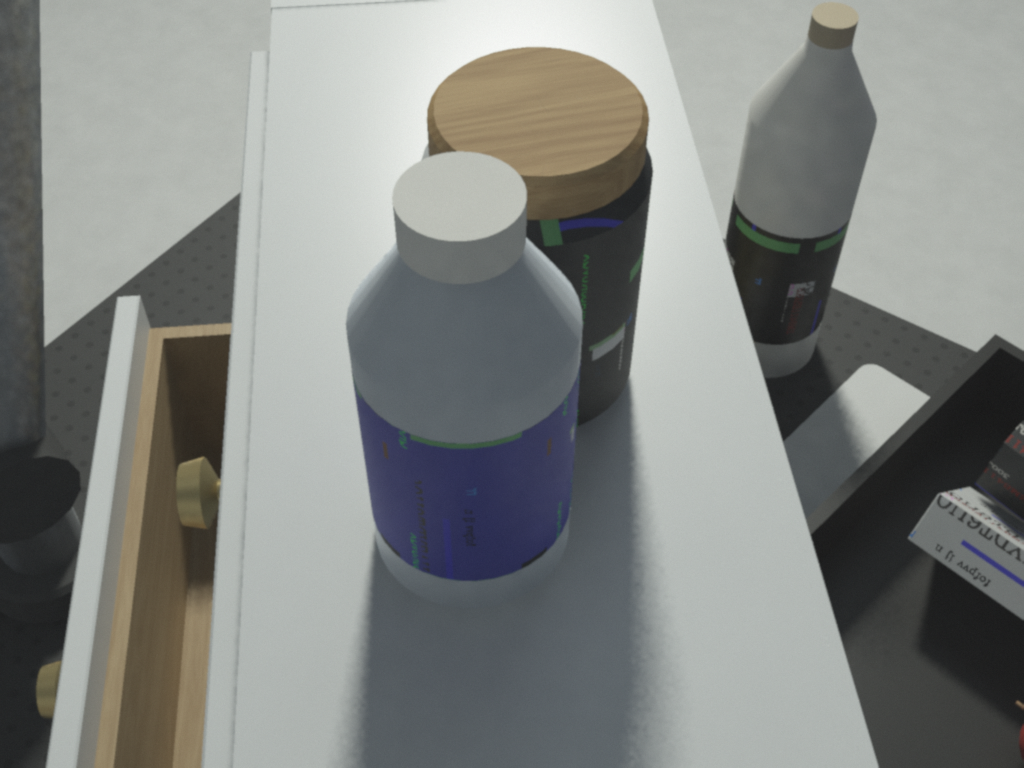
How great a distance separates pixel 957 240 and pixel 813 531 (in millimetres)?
1686

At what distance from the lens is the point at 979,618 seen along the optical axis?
872 mm

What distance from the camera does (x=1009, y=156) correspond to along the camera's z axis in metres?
2.509

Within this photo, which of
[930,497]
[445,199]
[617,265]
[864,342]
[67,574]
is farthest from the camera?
[864,342]

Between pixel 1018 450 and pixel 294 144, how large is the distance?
0.549m

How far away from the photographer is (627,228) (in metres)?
0.342

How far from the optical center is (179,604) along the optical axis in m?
0.677

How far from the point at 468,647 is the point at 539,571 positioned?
0.029 meters

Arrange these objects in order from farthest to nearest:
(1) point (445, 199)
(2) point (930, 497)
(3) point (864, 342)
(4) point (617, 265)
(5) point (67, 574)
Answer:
(3) point (864, 342), (2) point (930, 497), (5) point (67, 574), (4) point (617, 265), (1) point (445, 199)

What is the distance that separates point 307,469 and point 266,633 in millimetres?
58

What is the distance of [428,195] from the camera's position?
27.8 centimetres

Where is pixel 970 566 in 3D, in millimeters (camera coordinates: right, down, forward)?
(301, 120, 822)

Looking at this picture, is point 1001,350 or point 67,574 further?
point 1001,350

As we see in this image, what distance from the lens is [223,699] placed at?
359mm

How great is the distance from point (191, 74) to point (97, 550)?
229.2cm

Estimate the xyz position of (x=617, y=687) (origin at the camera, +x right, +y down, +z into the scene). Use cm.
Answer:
(2.9, 8.3, 34.4)

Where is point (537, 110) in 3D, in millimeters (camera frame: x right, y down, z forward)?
(7, -74, 336)

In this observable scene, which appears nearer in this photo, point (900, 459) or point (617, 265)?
point (617, 265)

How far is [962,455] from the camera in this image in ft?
3.161

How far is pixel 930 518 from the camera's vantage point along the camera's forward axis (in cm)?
83.6

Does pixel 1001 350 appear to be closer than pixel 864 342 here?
Yes

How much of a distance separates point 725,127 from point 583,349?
2.297 m

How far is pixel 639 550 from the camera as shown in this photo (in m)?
0.372
